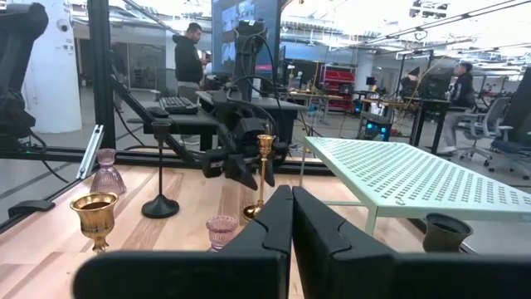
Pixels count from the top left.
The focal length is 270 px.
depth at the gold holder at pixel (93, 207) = 221 millimeters
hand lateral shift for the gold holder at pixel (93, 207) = Left 154 millimeters
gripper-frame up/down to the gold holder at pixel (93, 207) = Down 65 millimeters
